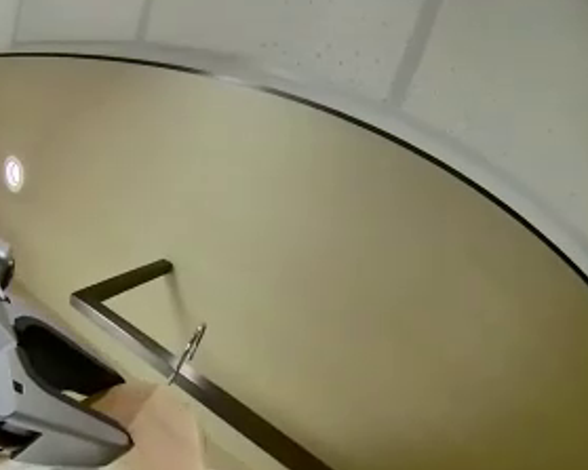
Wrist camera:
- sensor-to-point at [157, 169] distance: 51.2 cm
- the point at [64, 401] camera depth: 10.4 cm
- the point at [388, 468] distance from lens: 47.2 cm
